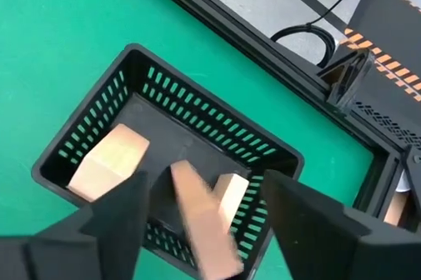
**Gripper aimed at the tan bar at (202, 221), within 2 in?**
Nope

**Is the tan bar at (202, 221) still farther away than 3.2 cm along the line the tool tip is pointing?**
Yep

